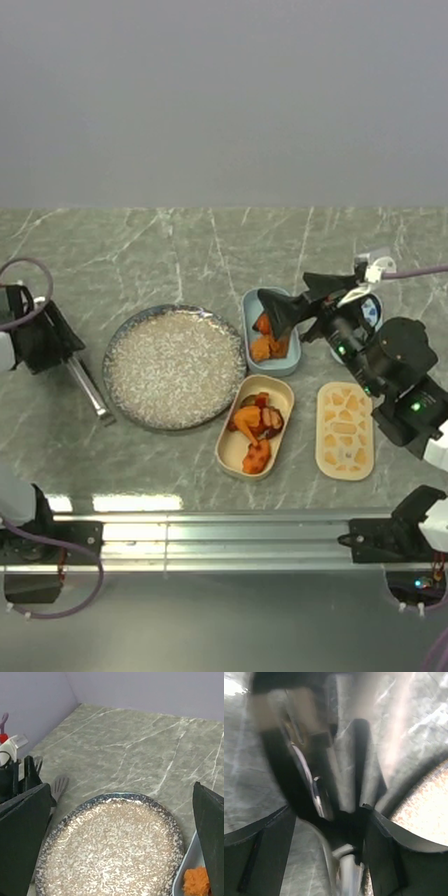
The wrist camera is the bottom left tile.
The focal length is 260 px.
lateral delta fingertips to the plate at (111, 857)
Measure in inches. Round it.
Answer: It comes to 1 in to the left.
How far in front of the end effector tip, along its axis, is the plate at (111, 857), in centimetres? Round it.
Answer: Estimated 8 cm.
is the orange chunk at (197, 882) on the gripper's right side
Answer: Yes
